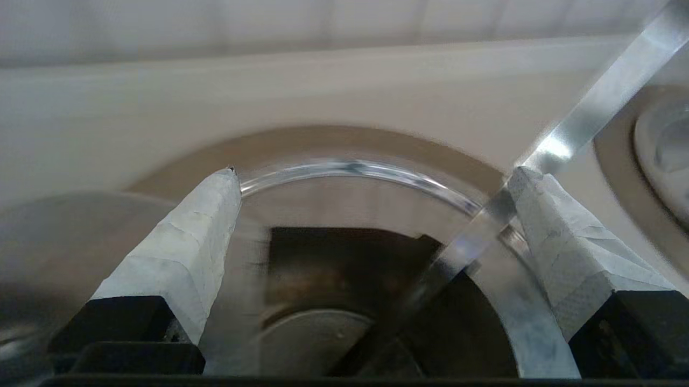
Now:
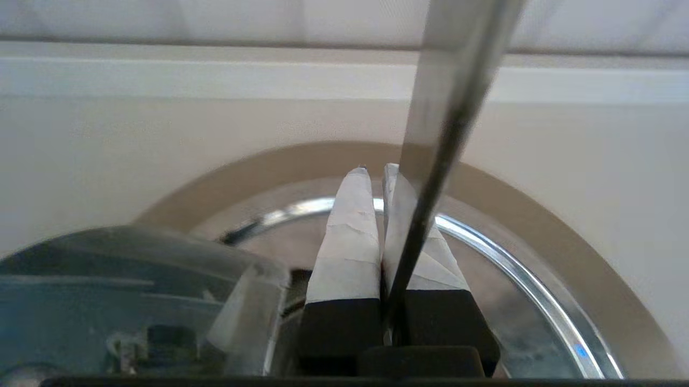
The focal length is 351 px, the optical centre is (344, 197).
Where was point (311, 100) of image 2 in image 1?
[235, 99]
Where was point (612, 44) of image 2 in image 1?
[477, 28]
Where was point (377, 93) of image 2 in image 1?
[297, 85]
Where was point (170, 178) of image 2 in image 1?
[98, 182]
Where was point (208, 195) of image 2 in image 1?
[144, 188]
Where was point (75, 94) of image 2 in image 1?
out of view
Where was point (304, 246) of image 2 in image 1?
[254, 217]
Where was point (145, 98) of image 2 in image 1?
[57, 116]
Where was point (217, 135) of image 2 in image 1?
[144, 138]
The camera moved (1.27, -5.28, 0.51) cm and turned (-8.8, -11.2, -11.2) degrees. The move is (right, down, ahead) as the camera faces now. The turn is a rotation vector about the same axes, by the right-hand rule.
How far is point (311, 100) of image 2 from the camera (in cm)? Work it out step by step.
Same point in image 1: (235, 99)
Lens distortion: small
Without the rotation = (235, 99) rotated by (8.8, 11.2, 11.2) degrees = (329, 29)
Shift in y = 29 - 100 = -71 px
Pixels from centre = 29 - 197 = -168 px
Depth = (focal length * move down - pixels from centre * move ahead) / shift = (351 * (-5.28) - (-168) * 0.51) / (-71) = (-1853.28 - (-85.68)) / (-71) = -1767.6 / (-71) = 24.9 cm
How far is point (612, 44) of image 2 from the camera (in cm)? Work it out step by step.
Same point in image 1: (477, 28)
Lens distortion: small
Without the rotation = (477, 28) rotated by (8.8, 11.2, 11.2) degrees = (625, -26)
Shift in y = -26 - 44 = -70 px
Pixels from centre = -26 - 197 = -223 px
Depth = (focal length * move down - pixels from centre * move ahead) / shift = (351 * (-5.28) - (-223) * 0.51) / (-70) = (-1853.28 - (-113.73)) / (-70) = -1739.55 / (-70) = 24.9 cm
